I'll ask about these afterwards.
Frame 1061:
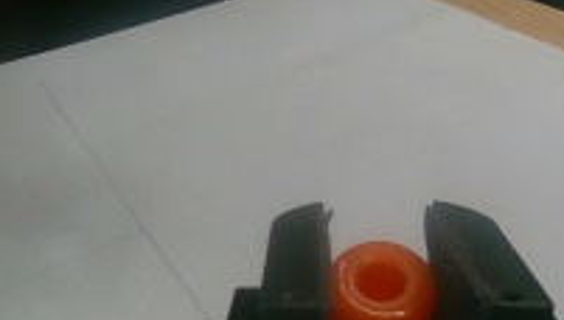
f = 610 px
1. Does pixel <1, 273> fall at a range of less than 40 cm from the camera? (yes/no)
yes
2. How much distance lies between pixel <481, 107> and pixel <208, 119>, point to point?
approx. 16.0 cm
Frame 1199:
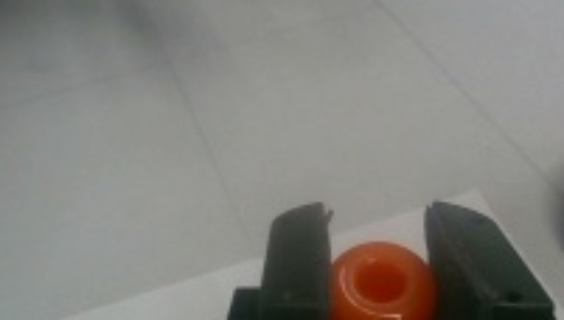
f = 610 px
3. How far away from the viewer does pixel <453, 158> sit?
approx. 19.4 cm
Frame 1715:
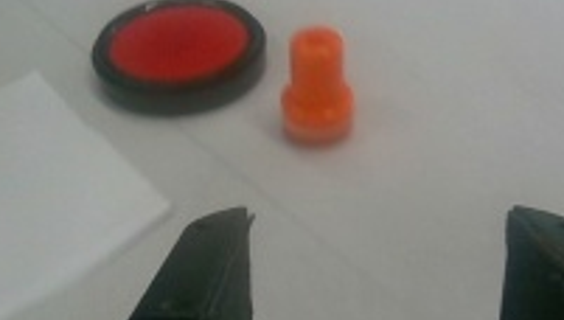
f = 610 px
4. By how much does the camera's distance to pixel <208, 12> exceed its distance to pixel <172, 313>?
approx. 19.9 cm
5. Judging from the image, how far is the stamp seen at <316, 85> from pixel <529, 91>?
approx. 8.8 cm
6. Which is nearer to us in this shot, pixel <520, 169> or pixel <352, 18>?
pixel <520, 169>
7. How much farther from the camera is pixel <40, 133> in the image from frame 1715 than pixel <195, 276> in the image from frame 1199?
6.7 cm
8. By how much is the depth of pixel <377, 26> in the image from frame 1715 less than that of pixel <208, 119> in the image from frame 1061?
9.2 cm
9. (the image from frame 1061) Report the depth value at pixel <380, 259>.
approx. 8.4 cm
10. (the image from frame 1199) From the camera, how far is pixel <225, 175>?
approx. 19.8 cm
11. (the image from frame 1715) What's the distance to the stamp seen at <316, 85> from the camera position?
approx. 21.6 cm
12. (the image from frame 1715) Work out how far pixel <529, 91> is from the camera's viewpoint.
approx. 23.8 cm
